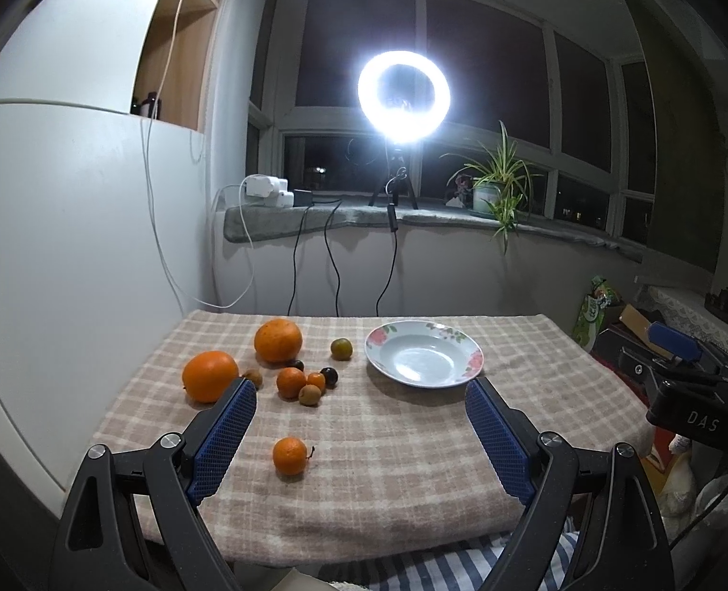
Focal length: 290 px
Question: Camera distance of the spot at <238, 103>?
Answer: It's roughly 27.0in from the lens.

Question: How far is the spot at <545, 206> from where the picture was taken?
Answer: I'd say 57.9in.

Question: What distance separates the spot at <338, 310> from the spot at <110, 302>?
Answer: Somewhere around 21.8in.

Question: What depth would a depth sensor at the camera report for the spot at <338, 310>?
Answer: Depth: 30.1in.

